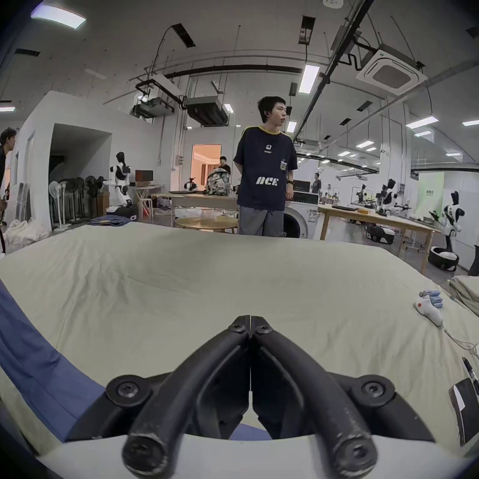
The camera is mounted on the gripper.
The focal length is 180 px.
the depth at the shirt @ x=265, y=155 (meters)? Answer: 1.21
Tell me the width of the shirt @ x=265, y=155 in the real world. Measure in meters. Answer: 0.42
